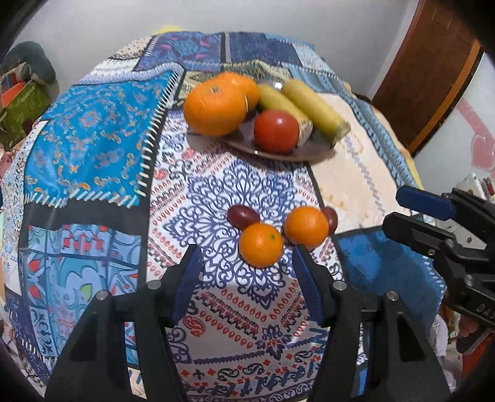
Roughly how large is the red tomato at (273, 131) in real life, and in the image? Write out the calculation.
Actual span ≈ 4.6 cm
Endpoints: (253, 129), (299, 134)
Span in pixels = √((299 - 253)² + (134 - 129)²) = 46 px
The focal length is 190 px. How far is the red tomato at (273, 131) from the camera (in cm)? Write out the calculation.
Distance from the camera = focal length · actual span / span in pixels = 190 · 4.6 / 46 = 19.0 cm
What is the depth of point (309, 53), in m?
0.427
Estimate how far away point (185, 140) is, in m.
0.197
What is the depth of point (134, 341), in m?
0.086
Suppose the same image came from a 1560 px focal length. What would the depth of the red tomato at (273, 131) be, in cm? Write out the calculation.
Distance from the camera = focal length · actual span / span in pixels = 1560 · 4.6 / 46 = 156.0 cm
